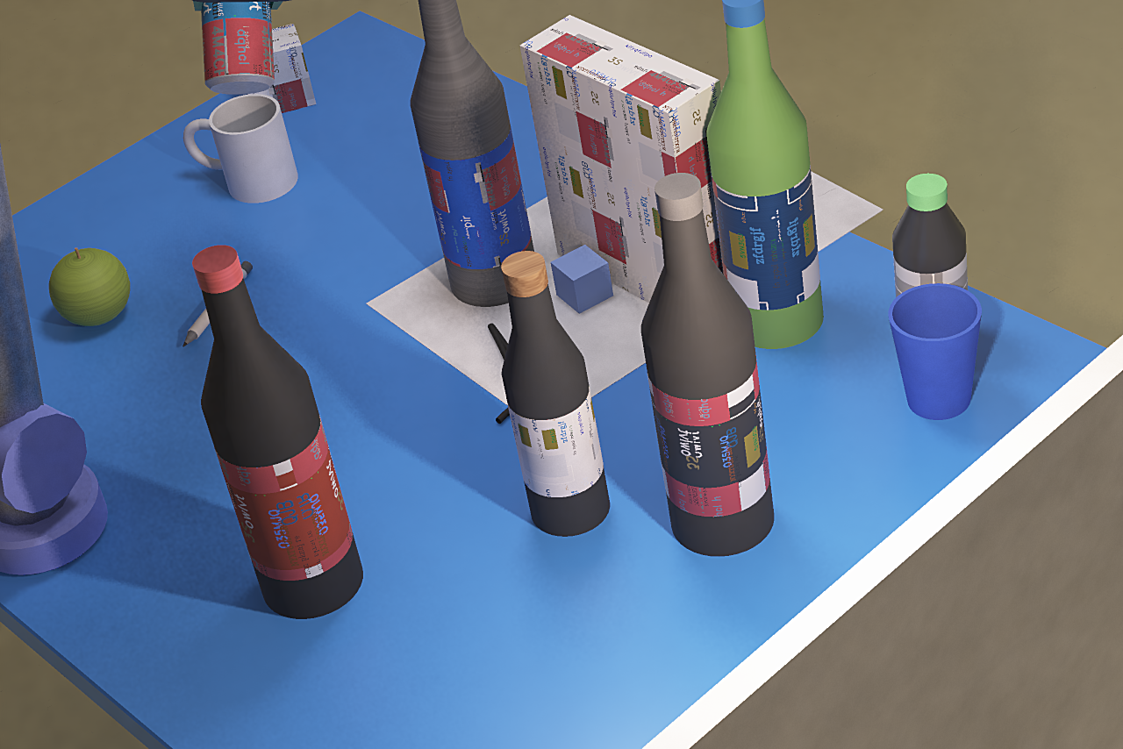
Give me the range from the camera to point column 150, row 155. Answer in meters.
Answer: ~2.13 meters
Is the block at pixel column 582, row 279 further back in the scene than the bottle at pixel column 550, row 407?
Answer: Yes
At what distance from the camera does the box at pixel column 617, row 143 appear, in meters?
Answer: ~1.75 meters
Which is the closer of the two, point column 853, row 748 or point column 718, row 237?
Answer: Point column 853, row 748
